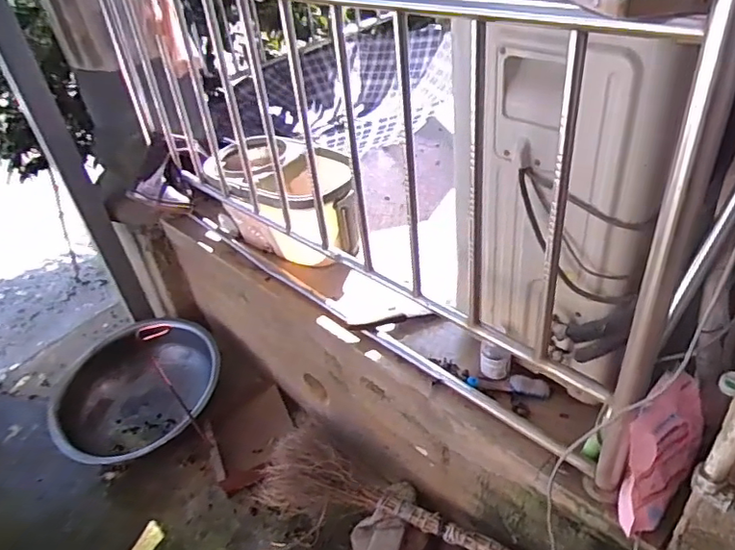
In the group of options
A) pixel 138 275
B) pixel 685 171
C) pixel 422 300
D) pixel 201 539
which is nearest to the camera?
pixel 685 171

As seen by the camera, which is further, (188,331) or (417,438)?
(188,331)

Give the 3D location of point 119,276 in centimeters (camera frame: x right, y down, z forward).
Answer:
(-68.1, 0.4, 154.5)

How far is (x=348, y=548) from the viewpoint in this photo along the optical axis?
1288mm

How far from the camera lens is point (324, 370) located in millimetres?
1346

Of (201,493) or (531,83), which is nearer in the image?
(531,83)

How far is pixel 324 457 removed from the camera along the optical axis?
1.297 meters

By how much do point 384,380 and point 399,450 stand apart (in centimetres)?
21.2

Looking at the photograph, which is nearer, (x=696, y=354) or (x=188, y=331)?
(x=696, y=354)

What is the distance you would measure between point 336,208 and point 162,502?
88.9 centimetres

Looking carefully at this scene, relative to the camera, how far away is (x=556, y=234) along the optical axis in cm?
72.3

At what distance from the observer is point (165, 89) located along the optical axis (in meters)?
1.344

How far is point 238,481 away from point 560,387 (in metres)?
0.849

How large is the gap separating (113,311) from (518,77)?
4.652 feet

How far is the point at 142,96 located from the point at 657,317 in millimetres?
1261

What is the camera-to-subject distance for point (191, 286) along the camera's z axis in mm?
1640

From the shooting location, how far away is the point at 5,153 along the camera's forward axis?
1335 mm

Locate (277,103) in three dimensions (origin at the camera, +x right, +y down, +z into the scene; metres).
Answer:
(-0.313, -0.598, 1.957)

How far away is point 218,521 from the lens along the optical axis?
4.472 ft

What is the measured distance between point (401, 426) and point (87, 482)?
0.857m

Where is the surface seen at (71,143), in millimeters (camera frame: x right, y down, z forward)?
(-858, -381, 1631)

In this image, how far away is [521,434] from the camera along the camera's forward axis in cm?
95.7

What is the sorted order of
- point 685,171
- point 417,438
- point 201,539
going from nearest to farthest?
point 685,171
point 417,438
point 201,539
